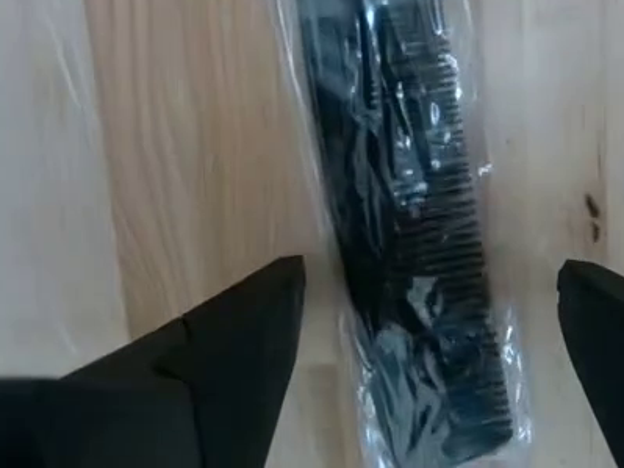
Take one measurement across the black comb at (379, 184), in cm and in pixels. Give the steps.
Actual size: about 2.7 cm
Opposite edges: (329, 193), (469, 168)
Size in pixels = sqrt((469 - 329)^2 + (193 - 168)^2) = 142 px
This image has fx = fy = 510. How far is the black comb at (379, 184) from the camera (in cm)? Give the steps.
Depth = focal length * actual size / size in pixels = 510 * 2.7 / 142 = 9.7 cm
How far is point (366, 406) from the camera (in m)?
0.10
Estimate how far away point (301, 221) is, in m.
0.10
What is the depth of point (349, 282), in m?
0.10
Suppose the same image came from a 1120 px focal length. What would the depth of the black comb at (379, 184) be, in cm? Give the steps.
Depth = focal length * actual size / size in pixels = 1120 * 2.7 / 142 = 21.3 cm
